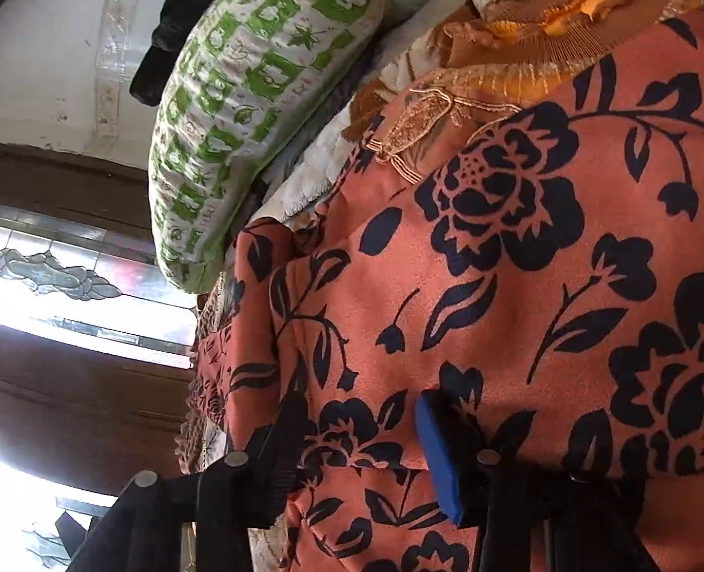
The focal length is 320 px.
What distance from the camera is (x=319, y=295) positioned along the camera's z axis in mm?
165

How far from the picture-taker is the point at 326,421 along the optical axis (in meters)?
0.138

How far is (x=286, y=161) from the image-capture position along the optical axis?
333 mm

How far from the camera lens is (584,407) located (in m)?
0.060

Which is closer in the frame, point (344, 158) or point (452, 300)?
point (452, 300)

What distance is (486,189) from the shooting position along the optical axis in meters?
0.099

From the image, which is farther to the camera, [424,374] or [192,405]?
[192,405]

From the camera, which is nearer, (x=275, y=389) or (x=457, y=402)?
(x=457, y=402)

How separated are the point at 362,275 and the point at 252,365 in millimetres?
83

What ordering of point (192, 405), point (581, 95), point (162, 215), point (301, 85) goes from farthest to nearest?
point (192, 405) > point (162, 215) > point (301, 85) > point (581, 95)

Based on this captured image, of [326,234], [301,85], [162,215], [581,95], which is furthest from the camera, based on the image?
[162,215]

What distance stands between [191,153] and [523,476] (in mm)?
373

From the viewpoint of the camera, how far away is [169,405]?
754mm

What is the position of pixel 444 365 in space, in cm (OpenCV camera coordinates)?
(3.1, 2.6, 10.0)

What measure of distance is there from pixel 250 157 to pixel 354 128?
15.9 cm

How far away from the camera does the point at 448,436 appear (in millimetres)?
78

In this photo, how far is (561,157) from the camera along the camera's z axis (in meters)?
0.078

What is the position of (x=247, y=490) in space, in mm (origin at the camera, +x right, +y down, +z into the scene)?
(-28, 52, 66)

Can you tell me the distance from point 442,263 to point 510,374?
0.149ft

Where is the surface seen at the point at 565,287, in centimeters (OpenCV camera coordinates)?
(5.9, -0.1, 7.4)

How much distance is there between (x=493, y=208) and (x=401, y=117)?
90 millimetres

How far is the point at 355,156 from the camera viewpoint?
19.2 centimetres
